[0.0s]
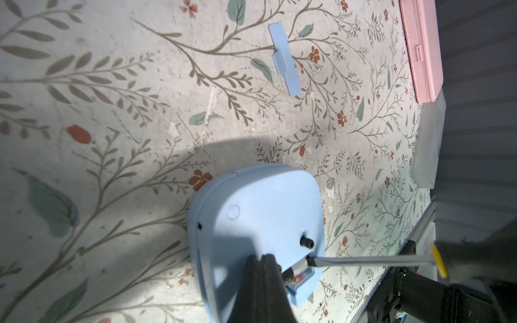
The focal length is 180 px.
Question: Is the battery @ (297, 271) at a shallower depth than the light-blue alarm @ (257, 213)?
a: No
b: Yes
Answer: a

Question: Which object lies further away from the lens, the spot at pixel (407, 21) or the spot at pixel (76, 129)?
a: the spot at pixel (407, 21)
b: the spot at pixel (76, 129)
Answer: a

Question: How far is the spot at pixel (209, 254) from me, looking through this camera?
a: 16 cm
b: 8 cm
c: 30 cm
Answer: b

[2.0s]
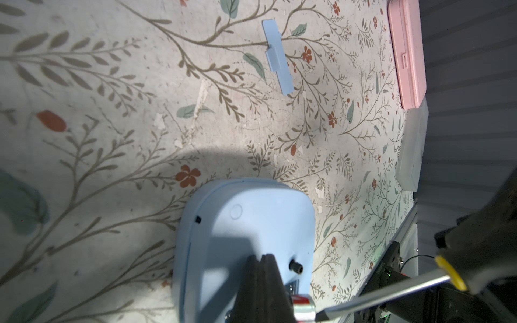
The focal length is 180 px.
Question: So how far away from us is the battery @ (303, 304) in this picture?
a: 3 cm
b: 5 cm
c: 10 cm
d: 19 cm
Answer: c

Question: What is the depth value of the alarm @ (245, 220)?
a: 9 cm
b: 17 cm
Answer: a

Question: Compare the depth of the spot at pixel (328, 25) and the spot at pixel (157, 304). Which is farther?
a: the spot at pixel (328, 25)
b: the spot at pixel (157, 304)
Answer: a

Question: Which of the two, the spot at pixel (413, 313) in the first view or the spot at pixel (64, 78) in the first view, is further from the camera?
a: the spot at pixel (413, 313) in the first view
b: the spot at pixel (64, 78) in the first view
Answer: a

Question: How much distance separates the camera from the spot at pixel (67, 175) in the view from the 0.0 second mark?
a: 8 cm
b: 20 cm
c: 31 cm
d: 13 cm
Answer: a

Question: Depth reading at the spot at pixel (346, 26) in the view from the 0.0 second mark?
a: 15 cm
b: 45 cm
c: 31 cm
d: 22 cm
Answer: d

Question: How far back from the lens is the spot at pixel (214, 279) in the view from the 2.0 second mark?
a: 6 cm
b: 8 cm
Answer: b

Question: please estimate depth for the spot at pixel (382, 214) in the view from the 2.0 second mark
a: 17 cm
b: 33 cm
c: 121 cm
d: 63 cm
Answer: b

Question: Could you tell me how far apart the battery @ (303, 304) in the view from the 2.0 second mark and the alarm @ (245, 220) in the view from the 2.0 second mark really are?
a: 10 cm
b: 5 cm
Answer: b

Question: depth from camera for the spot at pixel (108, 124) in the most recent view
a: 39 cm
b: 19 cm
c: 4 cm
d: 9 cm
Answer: d

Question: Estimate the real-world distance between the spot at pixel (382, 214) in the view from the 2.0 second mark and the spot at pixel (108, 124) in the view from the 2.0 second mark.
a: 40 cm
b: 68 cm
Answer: a

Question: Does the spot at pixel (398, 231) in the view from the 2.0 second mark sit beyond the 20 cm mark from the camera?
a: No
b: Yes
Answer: b

